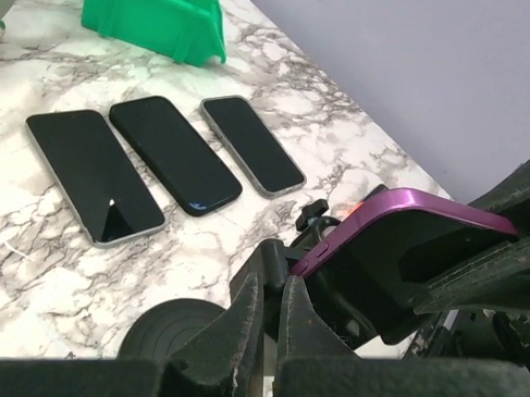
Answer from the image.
how much do we shift the wrist sideways to center the fingers on the purple-edged phone at pixel (x=407, y=234)
Roughly is fine. Reply in plain English. -> Probably 4 cm to the right.
Estimate how far the glossy dark phone at pixel (x=274, y=174) sits to the left or right of the gripper tips. Roughly is fine. Reply in plain English. -> 2 cm to the left, more or less.
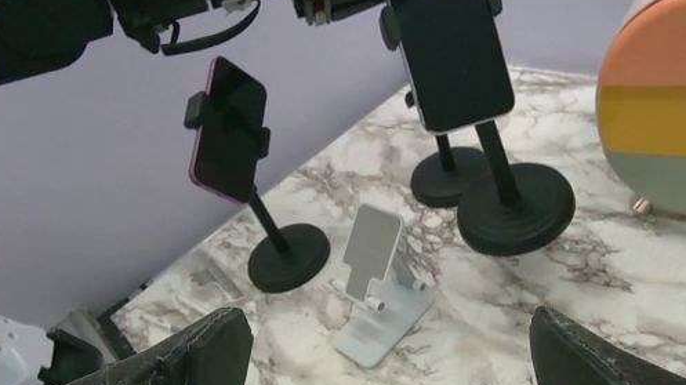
how much do we shift the wrist sideways to center the fingers on the small silver stand at pixel (x=373, y=294)
Roughly is fine. Reply in plain English. -> Probably 3 cm to the left.
Estimate how far the phone at pixel (x=447, y=32) sits to the left or right of the gripper tips. Roughly is fine. Reply in plain English. -> 4 cm to the right, more or less.
